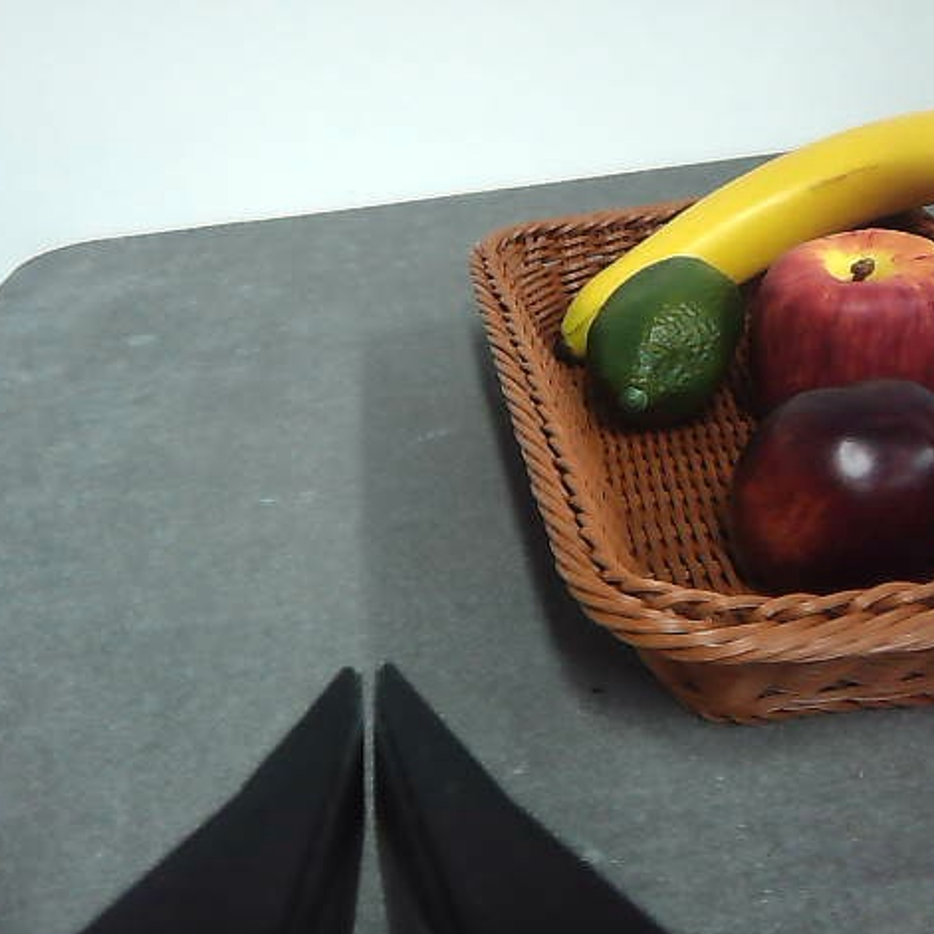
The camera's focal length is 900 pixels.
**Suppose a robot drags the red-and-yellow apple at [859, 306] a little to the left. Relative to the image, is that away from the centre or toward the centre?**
Toward the centre

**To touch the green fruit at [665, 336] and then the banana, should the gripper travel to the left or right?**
Right

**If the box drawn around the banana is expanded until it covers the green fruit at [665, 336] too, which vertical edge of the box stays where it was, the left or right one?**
Right

